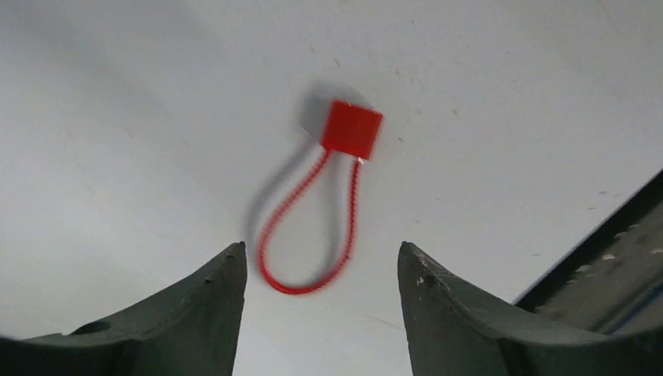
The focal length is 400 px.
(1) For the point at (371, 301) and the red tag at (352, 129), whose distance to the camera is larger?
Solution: point at (371, 301)
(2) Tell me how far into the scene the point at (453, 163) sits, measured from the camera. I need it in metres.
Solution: 0.278
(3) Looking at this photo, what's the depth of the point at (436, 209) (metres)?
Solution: 0.284
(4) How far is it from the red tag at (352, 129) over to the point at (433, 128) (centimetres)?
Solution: 6.1
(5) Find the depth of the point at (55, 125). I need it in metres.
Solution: 0.252
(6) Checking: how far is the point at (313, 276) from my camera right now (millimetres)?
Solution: 285
